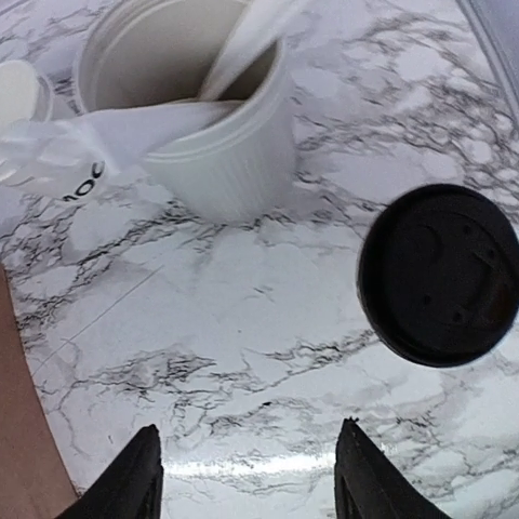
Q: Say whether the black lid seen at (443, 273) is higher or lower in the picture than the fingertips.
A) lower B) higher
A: B)
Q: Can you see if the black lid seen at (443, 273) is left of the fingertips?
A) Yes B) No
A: B)
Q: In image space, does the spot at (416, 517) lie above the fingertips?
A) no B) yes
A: A)
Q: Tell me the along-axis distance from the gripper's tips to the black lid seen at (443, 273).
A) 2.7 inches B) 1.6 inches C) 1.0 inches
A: A)
